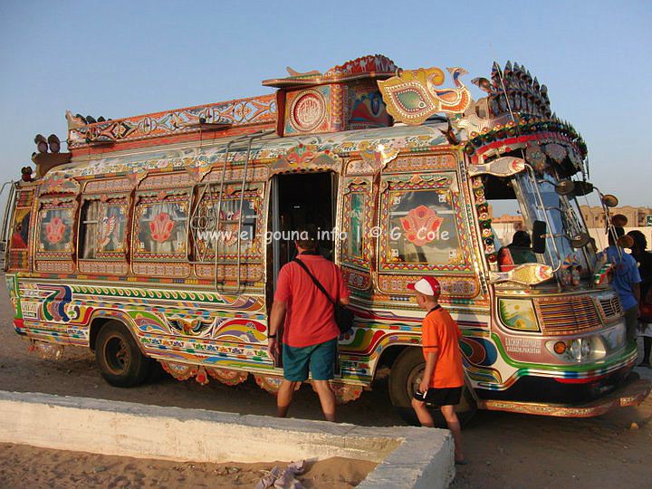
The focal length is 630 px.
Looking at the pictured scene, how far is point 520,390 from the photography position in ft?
17.4

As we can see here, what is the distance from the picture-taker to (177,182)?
747 cm

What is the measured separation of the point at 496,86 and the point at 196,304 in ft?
12.9

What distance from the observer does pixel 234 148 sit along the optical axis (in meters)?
7.20

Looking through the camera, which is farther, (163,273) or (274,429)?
(163,273)

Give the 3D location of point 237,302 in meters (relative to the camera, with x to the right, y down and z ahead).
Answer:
(-0.95, 0.63, 6.79)

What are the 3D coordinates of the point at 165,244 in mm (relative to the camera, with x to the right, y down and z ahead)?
(-1906, 5, 7473)

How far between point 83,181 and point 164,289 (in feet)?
6.98

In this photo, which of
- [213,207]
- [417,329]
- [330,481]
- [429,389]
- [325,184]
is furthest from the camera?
[325,184]

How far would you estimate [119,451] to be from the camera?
189 inches

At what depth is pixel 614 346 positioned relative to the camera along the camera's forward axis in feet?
18.2

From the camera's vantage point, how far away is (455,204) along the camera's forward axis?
5641mm

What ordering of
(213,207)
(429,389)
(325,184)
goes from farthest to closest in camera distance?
(325,184)
(213,207)
(429,389)

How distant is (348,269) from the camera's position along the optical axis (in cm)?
613

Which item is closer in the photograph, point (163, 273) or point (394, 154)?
point (394, 154)

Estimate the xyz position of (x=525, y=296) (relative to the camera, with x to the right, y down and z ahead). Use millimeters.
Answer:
(1657, 432, 5230)

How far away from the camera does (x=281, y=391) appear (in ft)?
18.5

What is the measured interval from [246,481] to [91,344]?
488 cm

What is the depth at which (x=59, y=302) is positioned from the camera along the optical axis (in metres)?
8.42

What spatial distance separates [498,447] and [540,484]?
0.79 m

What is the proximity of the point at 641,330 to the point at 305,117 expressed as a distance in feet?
16.0

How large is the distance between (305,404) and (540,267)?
330cm

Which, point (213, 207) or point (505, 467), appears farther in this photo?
point (213, 207)
